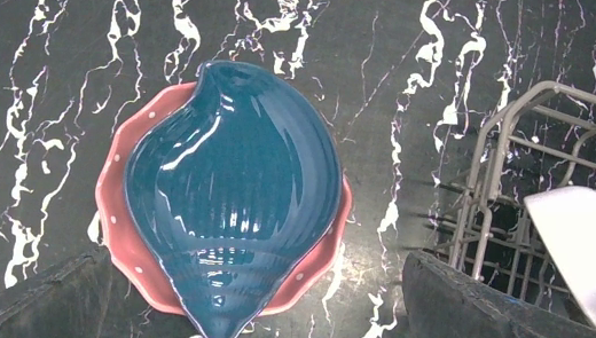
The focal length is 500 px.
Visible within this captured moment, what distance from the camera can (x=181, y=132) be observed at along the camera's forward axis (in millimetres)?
368

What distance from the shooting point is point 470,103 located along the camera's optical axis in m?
0.46

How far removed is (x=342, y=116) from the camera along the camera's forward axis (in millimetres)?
438

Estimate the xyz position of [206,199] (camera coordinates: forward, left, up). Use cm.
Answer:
(35.8, 6.7, -2.3)

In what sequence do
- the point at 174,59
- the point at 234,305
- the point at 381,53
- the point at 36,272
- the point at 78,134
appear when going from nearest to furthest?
the point at 234,305 → the point at 36,272 → the point at 78,134 → the point at 174,59 → the point at 381,53

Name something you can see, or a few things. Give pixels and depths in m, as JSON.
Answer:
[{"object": "blue plate", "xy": [233, 193], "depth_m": 0.363}]

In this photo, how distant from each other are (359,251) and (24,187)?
27.7cm

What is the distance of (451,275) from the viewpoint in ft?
0.40

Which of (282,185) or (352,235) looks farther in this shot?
(352,235)

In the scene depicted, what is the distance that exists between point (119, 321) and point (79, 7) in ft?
0.89

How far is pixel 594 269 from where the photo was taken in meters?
0.31

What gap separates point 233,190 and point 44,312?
263 mm

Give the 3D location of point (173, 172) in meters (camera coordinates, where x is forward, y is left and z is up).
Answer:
(0.357, 0.091, -0.003)

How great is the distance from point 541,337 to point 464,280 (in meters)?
0.03

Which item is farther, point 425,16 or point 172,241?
point 425,16

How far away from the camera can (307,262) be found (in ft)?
1.26

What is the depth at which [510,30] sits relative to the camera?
0.48 m

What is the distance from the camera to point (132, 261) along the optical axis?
14.15 inches
